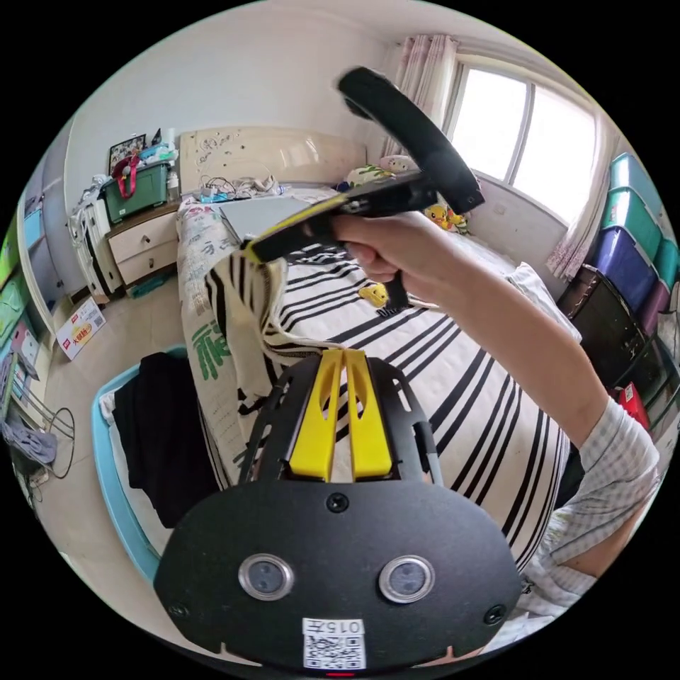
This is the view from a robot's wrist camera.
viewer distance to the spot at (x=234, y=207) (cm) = 90.1
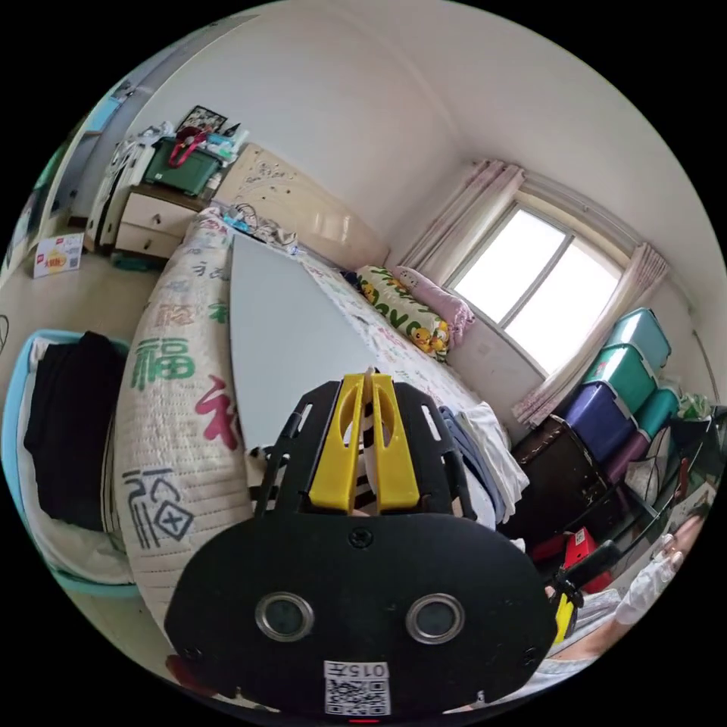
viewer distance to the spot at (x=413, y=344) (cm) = 176.9
